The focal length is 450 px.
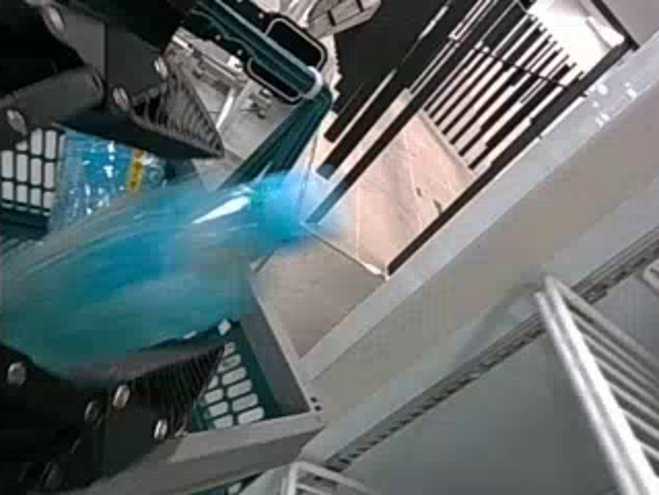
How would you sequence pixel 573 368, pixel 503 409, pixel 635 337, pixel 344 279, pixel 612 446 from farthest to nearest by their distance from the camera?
pixel 344 279
pixel 503 409
pixel 635 337
pixel 573 368
pixel 612 446

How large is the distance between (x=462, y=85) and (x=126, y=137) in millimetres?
3870

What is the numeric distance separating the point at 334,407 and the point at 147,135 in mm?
293

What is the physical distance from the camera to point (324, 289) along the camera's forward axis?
1130 mm

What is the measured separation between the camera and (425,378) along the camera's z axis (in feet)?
1.145

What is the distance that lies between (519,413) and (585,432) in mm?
73

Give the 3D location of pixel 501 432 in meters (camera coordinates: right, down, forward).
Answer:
(0.154, 0.166, 0.388)

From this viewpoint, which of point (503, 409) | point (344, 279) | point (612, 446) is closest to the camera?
point (612, 446)

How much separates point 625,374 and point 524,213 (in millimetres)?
124

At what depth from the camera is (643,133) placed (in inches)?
8.85

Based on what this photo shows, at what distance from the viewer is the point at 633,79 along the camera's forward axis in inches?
8.84

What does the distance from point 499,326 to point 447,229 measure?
0.082 metres

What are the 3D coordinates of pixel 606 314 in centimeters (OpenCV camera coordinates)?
(19.8, 4.8, 30.1)

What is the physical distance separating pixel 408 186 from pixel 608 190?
5.860 ft

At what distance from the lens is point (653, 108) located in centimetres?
21.7

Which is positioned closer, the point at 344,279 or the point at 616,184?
the point at 616,184

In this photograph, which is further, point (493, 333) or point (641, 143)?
point (493, 333)

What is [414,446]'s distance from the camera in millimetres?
403

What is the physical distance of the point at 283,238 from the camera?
17.8 cm

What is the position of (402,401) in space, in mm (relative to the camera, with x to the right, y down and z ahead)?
(61, 128, 367)

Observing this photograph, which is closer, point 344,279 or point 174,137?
point 174,137

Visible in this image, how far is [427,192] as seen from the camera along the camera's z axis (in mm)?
2136

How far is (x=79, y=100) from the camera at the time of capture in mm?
118
